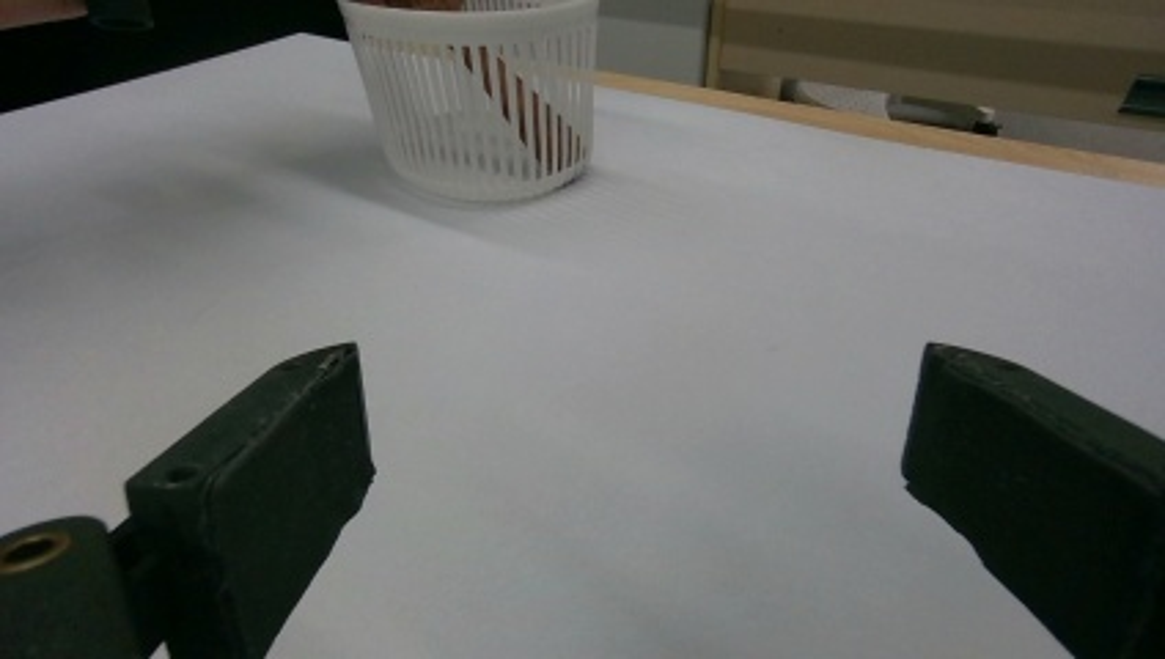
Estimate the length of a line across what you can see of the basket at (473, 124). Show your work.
Actual size ~ 11.8 cm
Edges: (369, 101), (592, 101)
Size in the image = 592 - 369 = 223 px
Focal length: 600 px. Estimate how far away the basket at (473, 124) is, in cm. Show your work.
Distance from the camera = focal length * actual size / size in the image = 600 * 11.8 / 223 = 31.7 cm
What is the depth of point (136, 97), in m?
0.485
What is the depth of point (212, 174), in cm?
36.7
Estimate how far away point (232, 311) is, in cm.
25.7
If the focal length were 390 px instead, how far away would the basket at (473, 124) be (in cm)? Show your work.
Distance from the camera = focal length * actual size / size in the image = 390 * 11.8 / 223 = 20.6 cm
